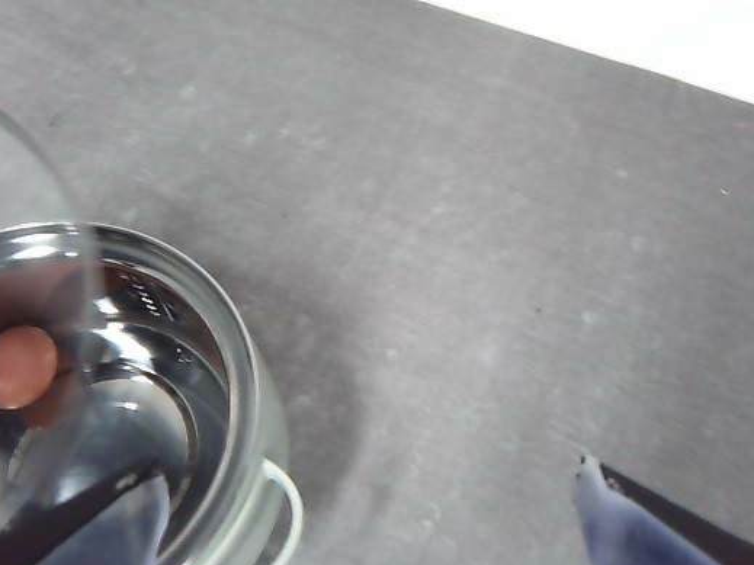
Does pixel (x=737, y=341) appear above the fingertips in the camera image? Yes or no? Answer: Yes
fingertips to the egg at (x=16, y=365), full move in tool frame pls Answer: Left 8.6 in, then down 3.4 in, then forward 10.2 in
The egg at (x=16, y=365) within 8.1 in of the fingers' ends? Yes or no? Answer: No
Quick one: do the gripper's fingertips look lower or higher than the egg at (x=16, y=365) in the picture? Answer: Lower
